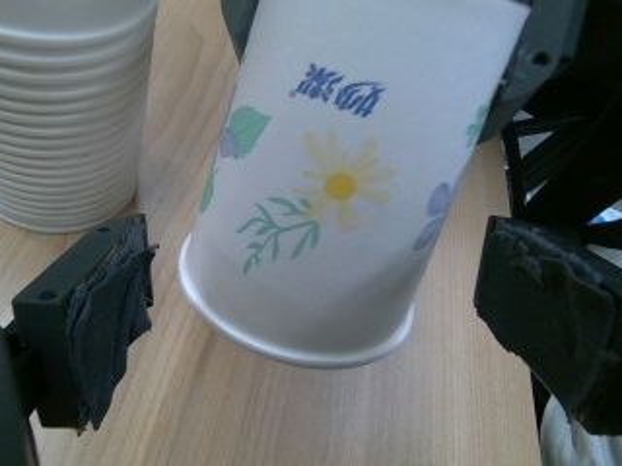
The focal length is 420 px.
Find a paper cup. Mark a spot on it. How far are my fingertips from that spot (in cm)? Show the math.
Where the fingertips would meet: at (307, 261), depth ≈ 11.4 cm
Paper cup: at (370, 74), depth ≈ 7.4 cm
Forward = object depth - fingertip depth = 7.4 - 11.4 = -4.0 cm
Right of the fingertips ≈ 0.8 cm
Down from the fingertips ≈ -3.5 cm
Straight-line distance = √(forward² + right² + down²) = √((-4.0)² + 0.8² + (-3.5)²) = 5.4 cm
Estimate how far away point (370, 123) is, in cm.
7.7
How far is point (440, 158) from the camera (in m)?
0.082
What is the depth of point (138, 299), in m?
0.093
